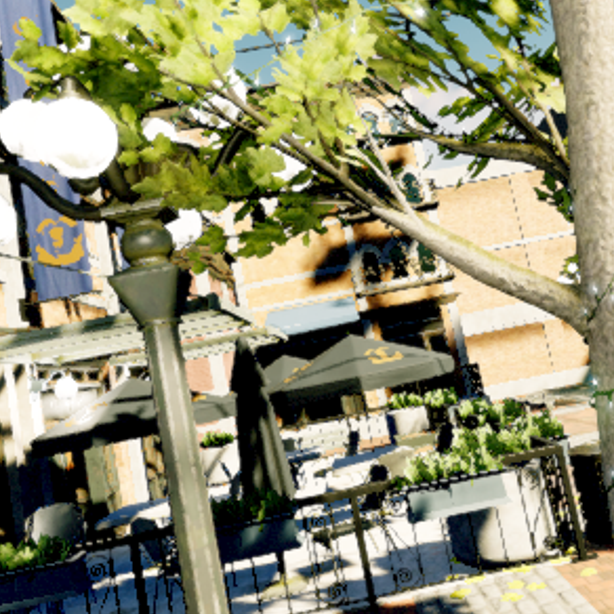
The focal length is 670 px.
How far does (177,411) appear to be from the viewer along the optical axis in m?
2.67

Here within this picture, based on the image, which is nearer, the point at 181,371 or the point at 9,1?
the point at 181,371

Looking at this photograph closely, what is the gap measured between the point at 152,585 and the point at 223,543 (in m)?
3.20

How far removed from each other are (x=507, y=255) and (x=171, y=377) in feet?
79.7

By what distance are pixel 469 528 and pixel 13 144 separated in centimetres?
513

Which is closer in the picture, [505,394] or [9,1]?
[9,1]

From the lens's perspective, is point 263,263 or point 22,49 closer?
point 22,49

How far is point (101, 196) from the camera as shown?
48.3 feet

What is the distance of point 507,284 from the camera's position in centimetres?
285

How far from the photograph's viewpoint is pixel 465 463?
592 cm

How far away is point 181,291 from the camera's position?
277 centimetres

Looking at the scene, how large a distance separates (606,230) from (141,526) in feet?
20.5

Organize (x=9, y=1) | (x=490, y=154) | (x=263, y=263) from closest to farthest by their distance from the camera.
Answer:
1. (x=490, y=154)
2. (x=9, y=1)
3. (x=263, y=263)

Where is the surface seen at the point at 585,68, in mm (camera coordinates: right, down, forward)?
(1194, -1019, 2734)

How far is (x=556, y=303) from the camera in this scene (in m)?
2.83

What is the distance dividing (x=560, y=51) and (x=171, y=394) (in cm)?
222

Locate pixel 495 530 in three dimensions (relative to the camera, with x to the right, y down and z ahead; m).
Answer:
(1.75, 2.04, 6.08)

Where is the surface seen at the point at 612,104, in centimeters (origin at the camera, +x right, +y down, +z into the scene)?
(130, -86, 271)

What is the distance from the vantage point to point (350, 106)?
8.04ft

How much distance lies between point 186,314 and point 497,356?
1951 centimetres

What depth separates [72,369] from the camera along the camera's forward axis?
11.9m

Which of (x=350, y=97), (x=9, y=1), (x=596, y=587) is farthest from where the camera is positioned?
(x=9, y=1)

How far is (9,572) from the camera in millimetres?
6005
